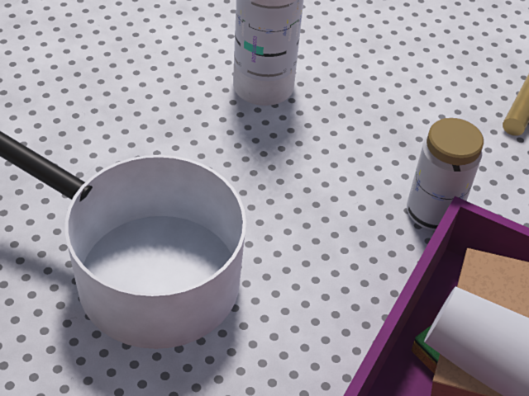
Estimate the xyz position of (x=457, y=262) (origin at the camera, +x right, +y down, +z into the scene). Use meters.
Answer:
(0.204, 0.069, 0.976)

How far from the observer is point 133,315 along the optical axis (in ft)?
2.781

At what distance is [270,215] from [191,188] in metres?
0.103

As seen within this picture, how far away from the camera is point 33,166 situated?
0.900 metres

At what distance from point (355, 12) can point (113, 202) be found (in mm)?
475

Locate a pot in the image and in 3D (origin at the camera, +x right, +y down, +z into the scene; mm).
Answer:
(149, 244), at (-121, 49, 968)

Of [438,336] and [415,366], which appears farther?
[415,366]

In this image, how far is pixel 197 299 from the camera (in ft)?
2.773

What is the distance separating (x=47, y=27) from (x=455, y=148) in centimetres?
56.5

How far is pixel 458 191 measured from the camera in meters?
0.951

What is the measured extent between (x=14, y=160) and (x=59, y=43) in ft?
1.014

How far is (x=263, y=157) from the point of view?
1.061 meters

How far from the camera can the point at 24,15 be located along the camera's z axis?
3.936 ft

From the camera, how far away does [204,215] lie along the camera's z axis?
0.973 meters

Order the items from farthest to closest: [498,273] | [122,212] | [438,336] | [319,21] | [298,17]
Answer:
[319,21]
[298,17]
[122,212]
[498,273]
[438,336]

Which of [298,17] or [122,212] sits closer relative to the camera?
[122,212]

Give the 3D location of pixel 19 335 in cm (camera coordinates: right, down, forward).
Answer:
(-23.7, 13.3, 89.4)

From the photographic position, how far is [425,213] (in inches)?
38.74
